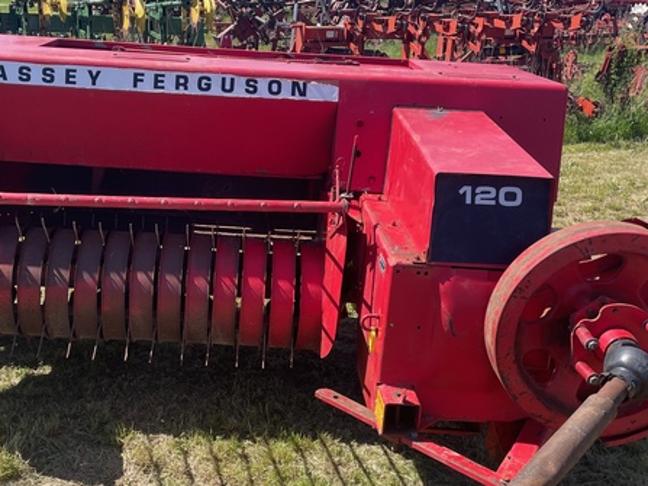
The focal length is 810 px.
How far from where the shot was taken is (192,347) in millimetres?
4290

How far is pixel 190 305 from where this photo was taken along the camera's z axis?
11.4 feet

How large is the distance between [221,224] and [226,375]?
2.73 ft

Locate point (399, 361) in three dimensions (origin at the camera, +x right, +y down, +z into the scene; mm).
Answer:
(255, 410, 2813)

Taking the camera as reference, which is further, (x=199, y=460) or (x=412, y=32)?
(x=412, y=32)

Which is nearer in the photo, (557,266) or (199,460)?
(557,266)

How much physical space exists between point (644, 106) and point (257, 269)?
9538 millimetres

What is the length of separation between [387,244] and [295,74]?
111 cm

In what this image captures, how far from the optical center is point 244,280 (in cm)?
353

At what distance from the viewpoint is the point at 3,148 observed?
12.0ft

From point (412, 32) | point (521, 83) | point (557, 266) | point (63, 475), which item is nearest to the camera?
point (557, 266)

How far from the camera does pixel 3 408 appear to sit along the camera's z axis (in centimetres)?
350

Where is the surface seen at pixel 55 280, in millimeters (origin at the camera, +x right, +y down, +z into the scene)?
(-1181, 165, 3449)

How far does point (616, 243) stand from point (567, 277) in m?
0.18

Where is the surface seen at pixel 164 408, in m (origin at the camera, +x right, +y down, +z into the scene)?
(-0.74, 0.77, 3.66)

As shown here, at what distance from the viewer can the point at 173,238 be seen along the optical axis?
12.2 feet

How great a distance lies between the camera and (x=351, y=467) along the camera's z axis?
3.38 metres

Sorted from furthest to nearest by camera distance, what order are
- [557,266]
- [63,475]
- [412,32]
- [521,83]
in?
[412,32] → [521,83] → [63,475] → [557,266]

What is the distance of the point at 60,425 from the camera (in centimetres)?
342

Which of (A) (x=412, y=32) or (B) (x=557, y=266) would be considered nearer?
(B) (x=557, y=266)

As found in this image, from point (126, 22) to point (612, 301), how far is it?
9.77 metres

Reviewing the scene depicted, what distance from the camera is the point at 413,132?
3165 millimetres

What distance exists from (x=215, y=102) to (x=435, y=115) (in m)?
0.96
